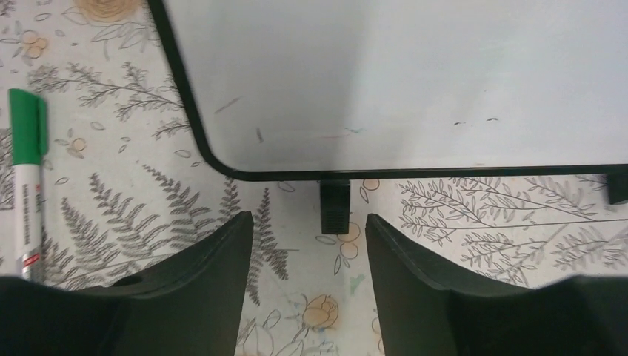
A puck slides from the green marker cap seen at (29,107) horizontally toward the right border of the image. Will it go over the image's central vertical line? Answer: yes
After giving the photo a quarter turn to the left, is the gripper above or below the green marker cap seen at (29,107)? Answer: above
